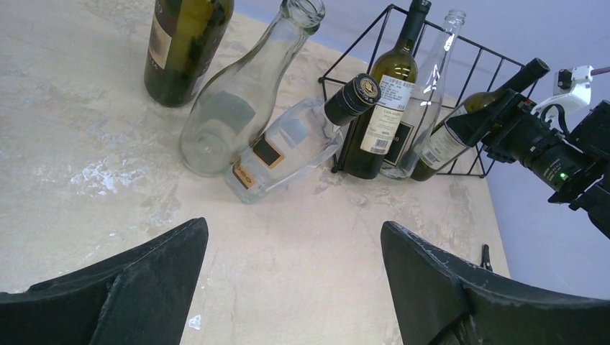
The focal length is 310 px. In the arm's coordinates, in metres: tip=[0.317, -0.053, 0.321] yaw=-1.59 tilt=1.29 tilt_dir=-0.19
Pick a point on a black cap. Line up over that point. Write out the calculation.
Black cap: pixel (357, 97)
Going straight down, the gripper lands at: (177, 275)
Error right in the picture ≈ 0.079 m
Error up in the picture ≈ 0.129 m
Picture right, in the arm's axes = (cos(yaw), sin(yaw)) = (cos(-1.59), sin(-1.59)) = (-0.019, -1.000)
Picture up, in the arm's axes = (-sin(yaw), cos(yaw)) = (1.000, -0.019)
Move = error right · picture right + error up · picture up = 0.079 · (-0.019, -1.000) + 0.129 · (1.000, -0.019) = (0.127, -0.081) m
Target = tip + move = (0.317, -0.053) + (0.127, -0.081) = (0.444, -0.134) m
Length of the move = √(0.127² + (-0.081)²) = 0.151 m
Lined up to begin with (within 0.02 m)? 0.151 ≥ 0.02, so no
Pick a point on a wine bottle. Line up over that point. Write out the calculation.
Wine bottle: pixel (373, 127)
Going straight down, the gripper lands at: (177, 275)
Error right in the picture ≈ 0.247 m
Error up in the picture ≈ 0.235 m
Picture right, in the arm's axes = (cos(yaw), sin(yaw)) = (cos(-1.59), sin(-1.59)) = (-0.019, -1.000)
Picture up, in the arm's axes = (-sin(yaw), cos(yaw)) = (1.000, -0.019)
Move = error right · picture right + error up · picture up = 0.247 · (-0.019, -1.000) + 0.235 · (1.000, -0.019) = (0.230, -0.251) m
Target = tip + move = (0.317, -0.053) + (0.230, -0.251) = (0.547, -0.304) m
Length of the move = √(0.230² + (-0.251)²) = 0.340 m
Lined up to begin with (within 0.02 m)? 0.340 ≥ 0.02, so no
